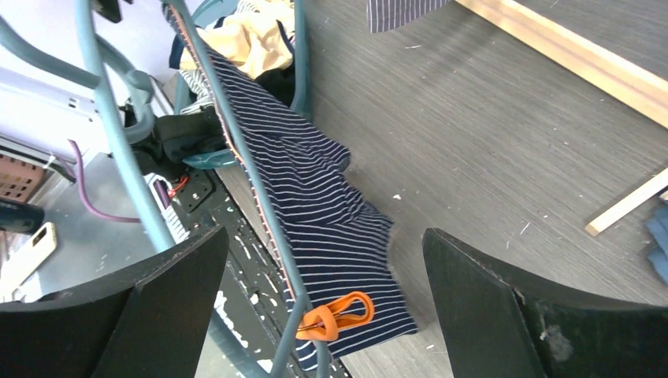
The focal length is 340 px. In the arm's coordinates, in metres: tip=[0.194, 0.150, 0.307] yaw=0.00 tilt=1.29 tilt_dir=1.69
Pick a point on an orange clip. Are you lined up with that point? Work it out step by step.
Orange clip: pixel (323, 320)
Spot straight below the gripper: (422, 296)
Offset right in the picture ≈ -0.018 m
Offset up in the picture ≈ -0.034 m
Picture right, in the arm's axes = (cos(yaw), sin(yaw)) = (cos(0.00), sin(0.00)) = (1.000, 0.000)
Picture up, in the arm's axes = (-sin(yaw), cos(yaw)) = (0.000, 1.000)
Move = offset right · picture right + offset up · picture up = -0.018 · (1.000, 0.000) + (-0.034) · (0.000, 1.000) = (-0.018, -0.034) m
Target = tip + move = (0.194, 0.150) + (-0.018, -0.034) = (0.176, 0.116) m
Length of the move = √((-0.018)² + (-0.034)²) = 0.038 m
Lined up (within 0.02 m)? 0.038 ≥ 0.02, so no
